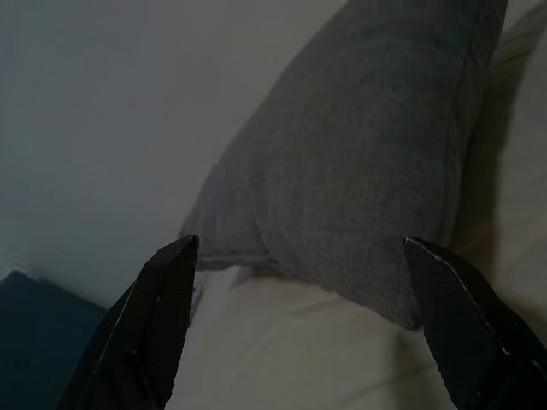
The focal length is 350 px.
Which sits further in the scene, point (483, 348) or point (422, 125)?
point (422, 125)

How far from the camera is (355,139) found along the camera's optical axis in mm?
170

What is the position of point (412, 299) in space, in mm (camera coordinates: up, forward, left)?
(-37, 130, -52)

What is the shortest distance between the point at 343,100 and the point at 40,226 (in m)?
0.928

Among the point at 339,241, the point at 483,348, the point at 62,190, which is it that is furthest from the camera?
the point at 62,190

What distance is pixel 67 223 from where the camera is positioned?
0.859 m

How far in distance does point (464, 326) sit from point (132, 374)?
0.072 metres

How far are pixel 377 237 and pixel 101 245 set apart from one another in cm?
86.9

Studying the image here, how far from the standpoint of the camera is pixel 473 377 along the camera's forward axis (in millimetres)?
76

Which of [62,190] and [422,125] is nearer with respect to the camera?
[422,125]

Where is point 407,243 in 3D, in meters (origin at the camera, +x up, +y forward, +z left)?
(-0.013, 0.112, -0.043)

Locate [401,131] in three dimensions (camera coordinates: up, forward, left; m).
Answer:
(0.033, 0.162, -0.060)

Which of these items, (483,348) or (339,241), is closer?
(483,348)

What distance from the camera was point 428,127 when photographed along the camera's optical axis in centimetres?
16.6

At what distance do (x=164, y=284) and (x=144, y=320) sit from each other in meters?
0.011

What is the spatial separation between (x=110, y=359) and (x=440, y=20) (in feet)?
0.762

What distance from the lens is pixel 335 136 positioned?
180 mm

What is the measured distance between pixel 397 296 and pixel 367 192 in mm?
44

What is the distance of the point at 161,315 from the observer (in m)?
0.078

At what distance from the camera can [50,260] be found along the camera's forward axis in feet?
2.920

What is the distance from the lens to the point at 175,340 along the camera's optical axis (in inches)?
3.41

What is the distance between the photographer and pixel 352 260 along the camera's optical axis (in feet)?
0.481

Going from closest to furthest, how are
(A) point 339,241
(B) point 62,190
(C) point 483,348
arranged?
1. (C) point 483,348
2. (A) point 339,241
3. (B) point 62,190
